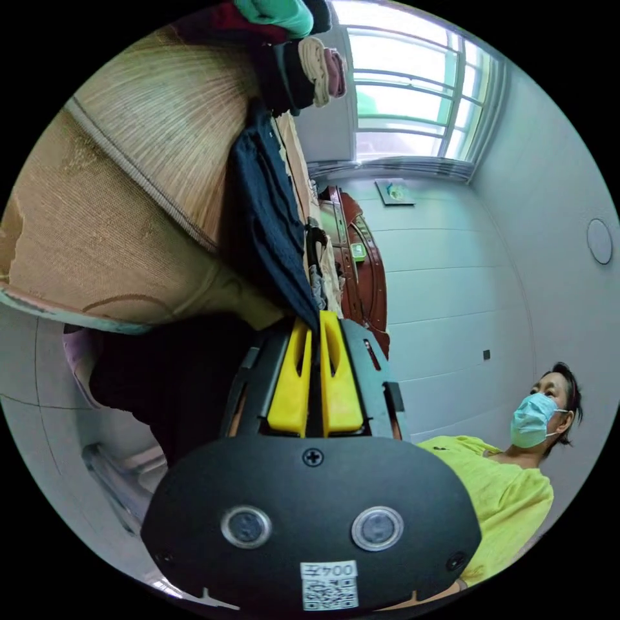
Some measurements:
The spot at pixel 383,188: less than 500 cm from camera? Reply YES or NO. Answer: YES
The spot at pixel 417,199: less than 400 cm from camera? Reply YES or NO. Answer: YES
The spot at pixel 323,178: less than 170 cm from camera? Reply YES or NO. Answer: NO
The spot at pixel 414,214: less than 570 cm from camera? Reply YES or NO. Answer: YES
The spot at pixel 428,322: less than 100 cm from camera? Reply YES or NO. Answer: NO
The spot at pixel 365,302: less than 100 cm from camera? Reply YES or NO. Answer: NO
